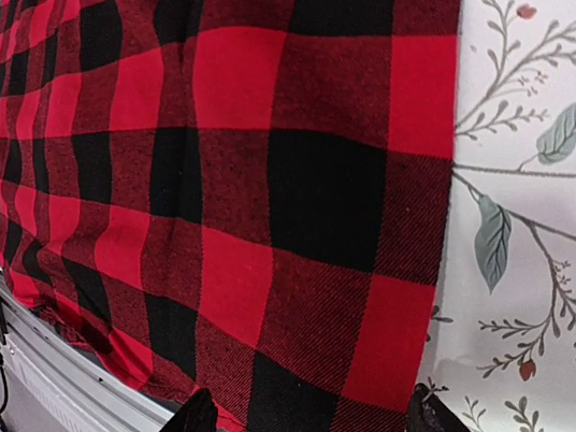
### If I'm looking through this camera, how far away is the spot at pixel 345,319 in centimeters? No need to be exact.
11

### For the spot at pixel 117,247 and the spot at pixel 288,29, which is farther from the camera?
spot at pixel 117,247

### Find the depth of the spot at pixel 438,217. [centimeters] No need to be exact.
11

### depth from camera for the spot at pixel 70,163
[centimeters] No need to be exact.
20

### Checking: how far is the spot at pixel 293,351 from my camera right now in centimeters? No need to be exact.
12

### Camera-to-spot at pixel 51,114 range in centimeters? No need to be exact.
21

